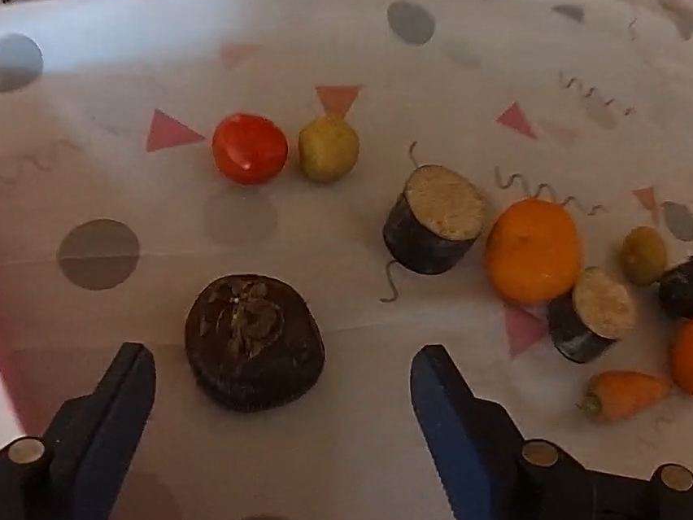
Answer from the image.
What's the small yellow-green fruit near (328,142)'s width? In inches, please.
1 in.
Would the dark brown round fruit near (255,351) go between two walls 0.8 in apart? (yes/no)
No.
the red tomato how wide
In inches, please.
1 in.
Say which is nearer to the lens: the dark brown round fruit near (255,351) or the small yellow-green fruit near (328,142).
The dark brown round fruit.
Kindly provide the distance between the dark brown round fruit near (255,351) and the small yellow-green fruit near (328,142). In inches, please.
3 in.
